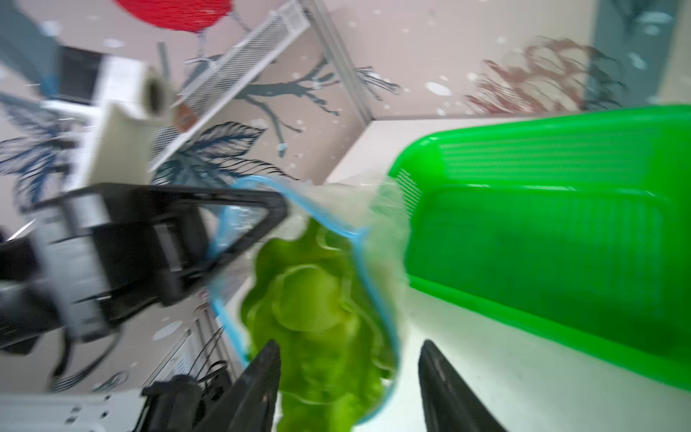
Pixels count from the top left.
> Looking at the image, how far left or right of the fingertips is the green basket near (550, 206)?
29.5 cm to the right, roughly.
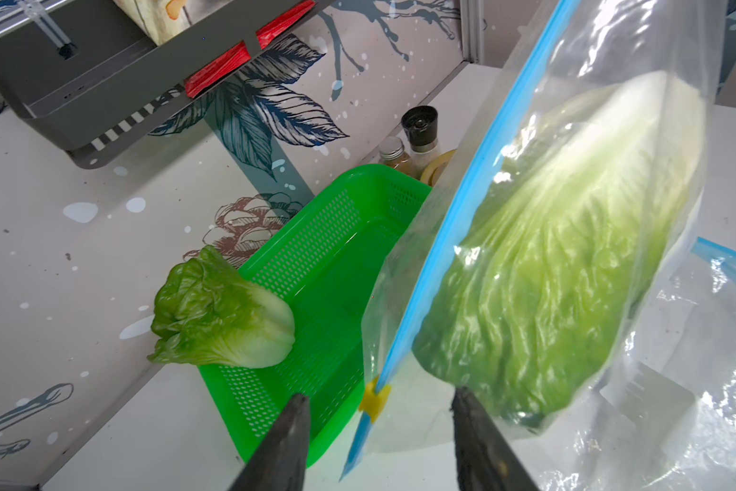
> Looking at the image, how far left or right of the fingertips is the blue zip strip near (487, 159)?
3.8 cm to the right, roughly.
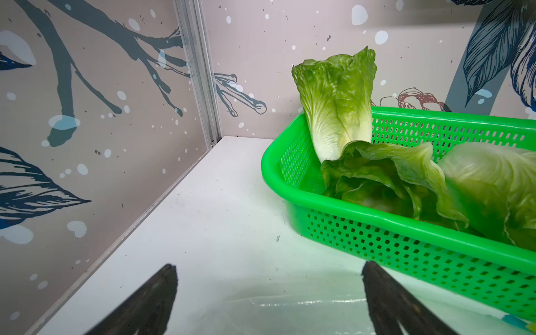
> Looking at the image, how far left or right of the fingertips is the green basket near (483, 269)?
17.2 cm to the right, roughly.
